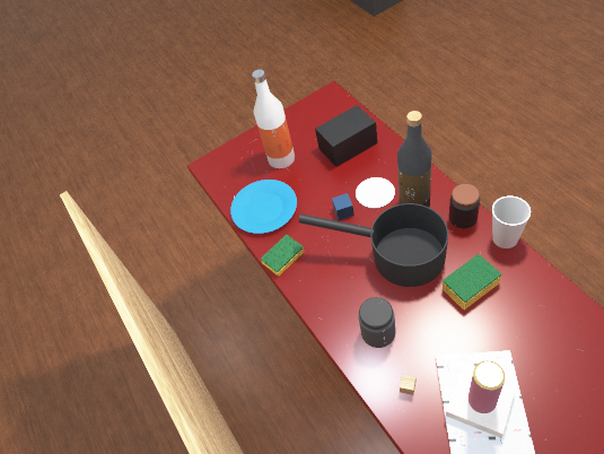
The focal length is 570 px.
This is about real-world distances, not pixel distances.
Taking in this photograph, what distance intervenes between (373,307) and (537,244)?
47.39 inches

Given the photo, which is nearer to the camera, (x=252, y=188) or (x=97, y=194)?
(x=252, y=188)

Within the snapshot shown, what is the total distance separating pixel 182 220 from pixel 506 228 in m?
1.56

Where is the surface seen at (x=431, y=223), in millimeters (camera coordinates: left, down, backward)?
(-303, -9, -1346)

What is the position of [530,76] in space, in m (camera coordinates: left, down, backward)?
(-1.047, -0.692, -2.650)

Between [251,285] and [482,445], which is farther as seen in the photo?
[251,285]

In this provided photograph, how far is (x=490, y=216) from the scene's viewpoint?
1389mm

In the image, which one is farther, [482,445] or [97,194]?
[97,194]

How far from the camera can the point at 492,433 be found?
1.09m

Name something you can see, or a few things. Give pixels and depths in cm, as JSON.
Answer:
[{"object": "bottle", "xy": [414, 165], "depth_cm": 127.5}, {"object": "sponge", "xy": [471, 281], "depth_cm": 125.1}, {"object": "box", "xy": [347, 136], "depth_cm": 150.5}, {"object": "jar", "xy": [464, 206], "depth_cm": 130.8}]

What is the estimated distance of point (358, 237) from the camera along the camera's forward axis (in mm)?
1413

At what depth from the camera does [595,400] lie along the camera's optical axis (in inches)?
43.72

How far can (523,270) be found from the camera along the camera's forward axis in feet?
4.24

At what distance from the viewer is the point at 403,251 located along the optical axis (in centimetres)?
136.6

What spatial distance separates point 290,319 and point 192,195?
30.84 inches

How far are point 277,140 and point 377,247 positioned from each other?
388mm

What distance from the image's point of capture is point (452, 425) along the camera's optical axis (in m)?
1.11

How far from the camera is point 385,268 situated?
4.228 feet
